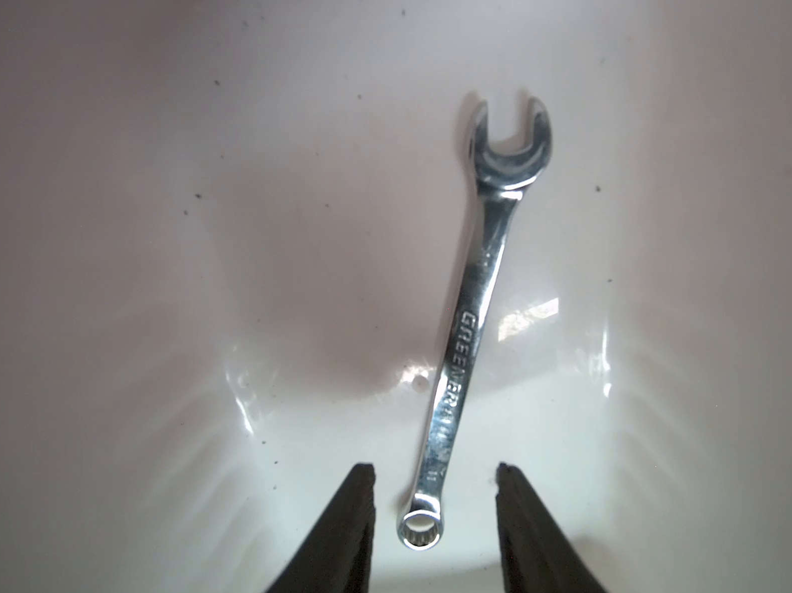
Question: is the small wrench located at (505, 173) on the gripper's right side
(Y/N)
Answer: Y.

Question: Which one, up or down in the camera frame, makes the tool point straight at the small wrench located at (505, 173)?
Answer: Up.

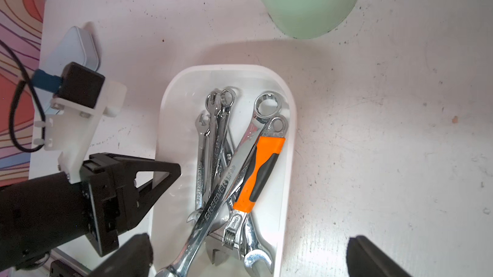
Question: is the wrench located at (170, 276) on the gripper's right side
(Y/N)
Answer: N.

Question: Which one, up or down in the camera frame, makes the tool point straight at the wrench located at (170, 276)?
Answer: Down.

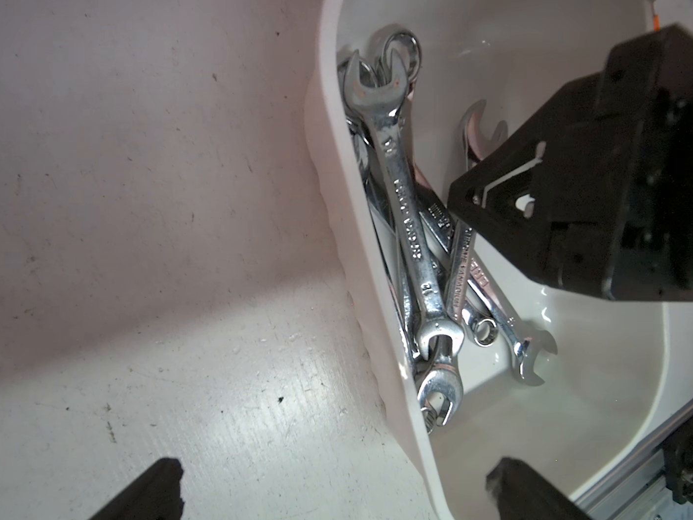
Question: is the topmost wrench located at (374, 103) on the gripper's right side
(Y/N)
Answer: Y.

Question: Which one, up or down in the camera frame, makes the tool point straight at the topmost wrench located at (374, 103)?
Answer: Up.

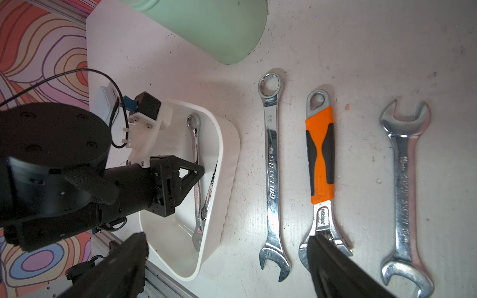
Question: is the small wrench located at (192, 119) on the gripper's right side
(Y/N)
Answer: N.

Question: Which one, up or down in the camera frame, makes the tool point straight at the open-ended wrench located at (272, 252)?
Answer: Down.

